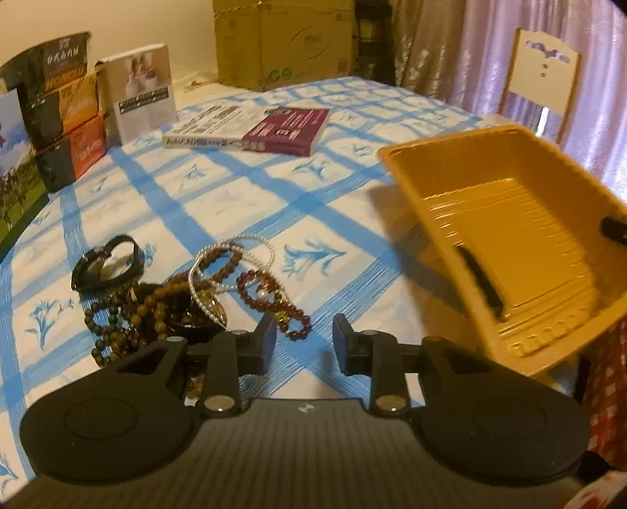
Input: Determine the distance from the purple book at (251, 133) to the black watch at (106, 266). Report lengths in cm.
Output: About 28.5 cm apart.
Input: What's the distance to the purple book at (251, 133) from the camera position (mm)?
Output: Its depth is about 414 mm.
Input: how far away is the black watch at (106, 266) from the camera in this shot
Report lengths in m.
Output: 0.232 m or so.
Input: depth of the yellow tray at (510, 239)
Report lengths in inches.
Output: The yellow tray at (510, 239) sits about 9.4 in away.
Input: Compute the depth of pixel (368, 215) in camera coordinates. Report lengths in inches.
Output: The camera is 11.6 in from pixel (368, 215).
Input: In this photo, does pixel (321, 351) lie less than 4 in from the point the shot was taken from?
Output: No
